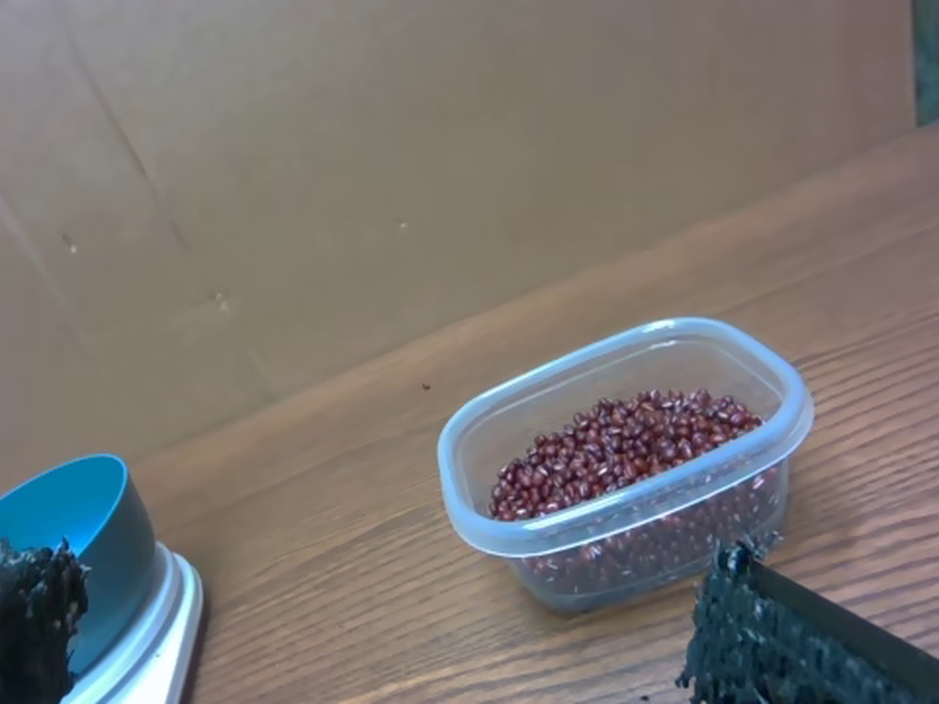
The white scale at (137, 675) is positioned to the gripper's left.
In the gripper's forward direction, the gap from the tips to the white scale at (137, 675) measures 166 millimeters.
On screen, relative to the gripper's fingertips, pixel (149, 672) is lower.
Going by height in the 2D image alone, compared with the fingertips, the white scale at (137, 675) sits lower.
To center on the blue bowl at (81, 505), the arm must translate left.
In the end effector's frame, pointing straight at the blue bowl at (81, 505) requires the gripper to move down.
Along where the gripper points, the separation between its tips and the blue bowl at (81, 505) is 276 millimeters.
